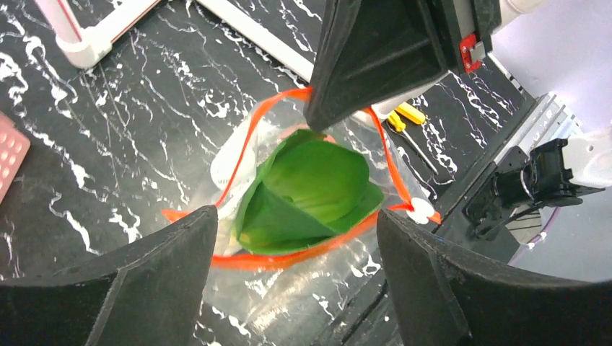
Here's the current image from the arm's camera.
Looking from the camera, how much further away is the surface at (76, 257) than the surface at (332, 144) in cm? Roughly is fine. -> 12 centimetres more distance.
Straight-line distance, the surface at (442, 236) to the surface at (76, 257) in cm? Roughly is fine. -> They're about 50 centimetres apart.
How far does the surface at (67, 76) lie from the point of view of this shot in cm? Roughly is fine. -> I'd estimate 39 centimetres.
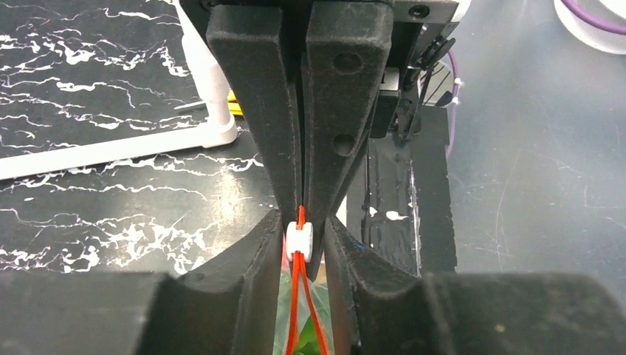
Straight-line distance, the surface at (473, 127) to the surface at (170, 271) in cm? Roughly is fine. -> They're about 48 centimetres apart.
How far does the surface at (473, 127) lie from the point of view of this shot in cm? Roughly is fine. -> I'd estimate 50 centimetres.
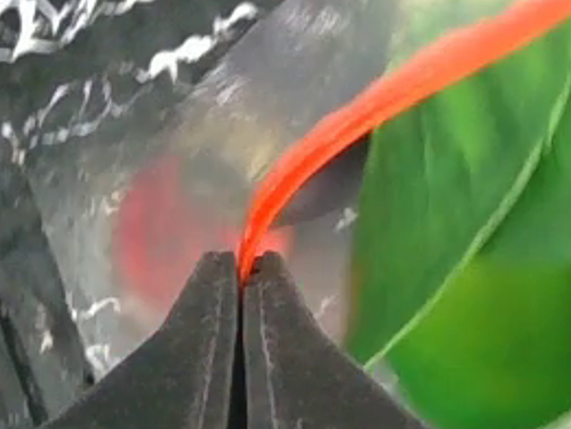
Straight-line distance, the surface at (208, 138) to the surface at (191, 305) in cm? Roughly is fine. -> They're about 30 centimetres apart.
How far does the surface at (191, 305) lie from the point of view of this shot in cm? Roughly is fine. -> I'd estimate 12 centimetres.
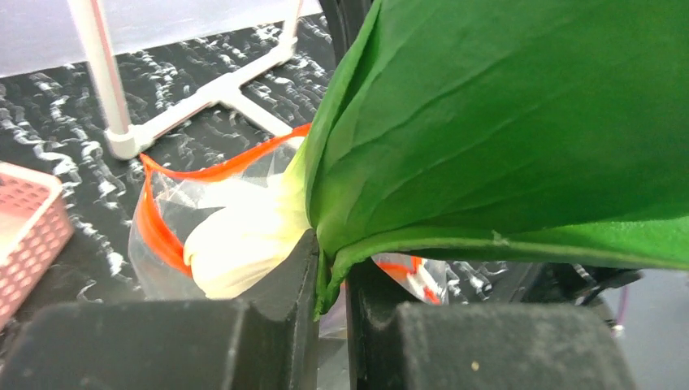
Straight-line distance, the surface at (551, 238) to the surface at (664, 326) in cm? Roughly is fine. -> They're about 75 centimetres apart.
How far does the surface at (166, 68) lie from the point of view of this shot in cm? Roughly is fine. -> I'd estimate 61 centimetres.
